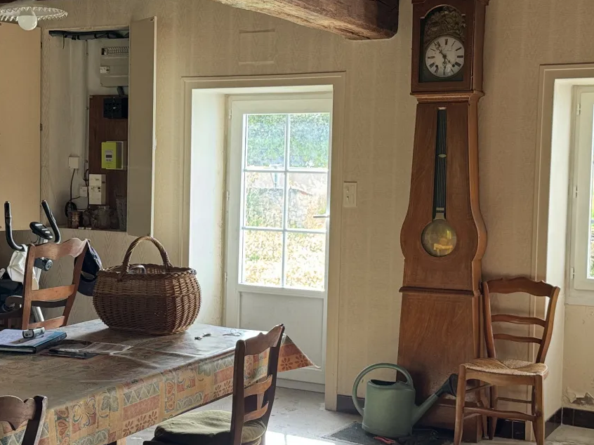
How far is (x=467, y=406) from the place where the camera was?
18.8 ft

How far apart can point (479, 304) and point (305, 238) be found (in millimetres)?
1495

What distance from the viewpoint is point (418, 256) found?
589 centimetres

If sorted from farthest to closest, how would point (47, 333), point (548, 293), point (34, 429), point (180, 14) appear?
point (180, 14), point (548, 293), point (47, 333), point (34, 429)

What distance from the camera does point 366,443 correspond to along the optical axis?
5626 mm

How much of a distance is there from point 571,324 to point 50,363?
11.7ft

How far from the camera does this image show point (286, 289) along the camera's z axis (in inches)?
273

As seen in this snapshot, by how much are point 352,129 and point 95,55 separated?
6.71 feet

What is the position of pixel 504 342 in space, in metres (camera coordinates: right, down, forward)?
(1.16, 0.68, 5.89)

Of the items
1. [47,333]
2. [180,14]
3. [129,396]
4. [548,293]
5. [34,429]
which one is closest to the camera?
[34,429]

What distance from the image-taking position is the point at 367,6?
5568 mm

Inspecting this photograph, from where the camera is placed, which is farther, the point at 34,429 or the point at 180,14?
the point at 180,14

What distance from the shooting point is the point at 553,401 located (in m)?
6.05

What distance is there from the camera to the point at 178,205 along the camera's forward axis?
678 centimetres

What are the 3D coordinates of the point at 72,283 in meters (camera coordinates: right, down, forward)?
(-1.12, 0.31, 5.04)

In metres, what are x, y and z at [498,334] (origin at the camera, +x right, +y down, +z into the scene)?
(1.12, 0.63, 5.86)

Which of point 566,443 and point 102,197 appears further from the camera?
point 102,197

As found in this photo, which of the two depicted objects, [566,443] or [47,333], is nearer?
[47,333]

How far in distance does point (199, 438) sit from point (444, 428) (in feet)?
8.08

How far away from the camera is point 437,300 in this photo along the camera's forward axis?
5.84 meters

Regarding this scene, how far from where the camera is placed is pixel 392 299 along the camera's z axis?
20.3ft

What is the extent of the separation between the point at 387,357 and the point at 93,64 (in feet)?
9.52

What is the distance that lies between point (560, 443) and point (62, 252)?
2900 mm
